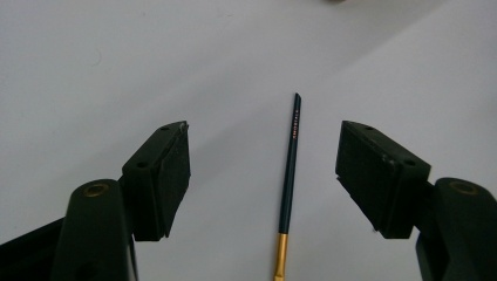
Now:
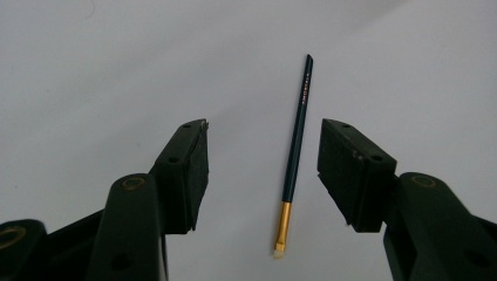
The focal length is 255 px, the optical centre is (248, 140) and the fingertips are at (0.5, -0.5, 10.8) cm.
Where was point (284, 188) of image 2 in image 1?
[280, 219]
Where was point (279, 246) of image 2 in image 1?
[278, 279]
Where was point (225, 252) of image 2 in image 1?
out of view
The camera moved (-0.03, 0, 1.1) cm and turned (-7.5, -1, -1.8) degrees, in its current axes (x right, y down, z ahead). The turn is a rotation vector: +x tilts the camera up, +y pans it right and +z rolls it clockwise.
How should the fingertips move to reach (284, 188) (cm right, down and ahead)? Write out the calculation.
In image 1: (280, 219)
Lens distortion: small
Without the rotation = (280, 219) rotated by (7.5, 1, 1.8) degrees = (282, 185)
Disparity in y = 185 - 188 = -3 px, too small to triangulate
Depth ~ 18.6 cm
Right of the camera = (x - centre x) * depth / focal length = (284 - 248) * 18.6 / 255 = 2.6 cm
Down from the camera = (y - centre y) * depth / focal length = (188 - 140) * 18.6 / 255 = 3.5 cm
From the fingertips = (right, down, depth) - fingertips = (2.6, 3.5, 18.6) - (0.5, -0.5, 10.8) = (2.1, 4.0, 7.8) cm
Between the fingers? no
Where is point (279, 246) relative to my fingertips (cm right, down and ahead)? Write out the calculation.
In image 1: (278, 279)
Lens distortion: small
Without the rotation = (278, 279) rotated by (7.5, 1, 1.8) degrees = (277, 239)
Disparity in y = 239 - 246 = -7 px, too small to triangulate
Depth ~ 18.1 cm
Right of the camera = (x - centre x) * depth / focal length = (279 - 248) * 18.1 / 255 = 2.2 cm
Down from the camera = (y - centre y) * depth / focal length = (246 - 140) * 18.1 / 255 = 7.5 cm
From the fingertips = (right, down, depth) - fingertips = (2.2, 7.5, 18.1) - (0.5, -0.5, 10.8) = (1.7, 8.0, 7.3) cm
Between the fingers? no
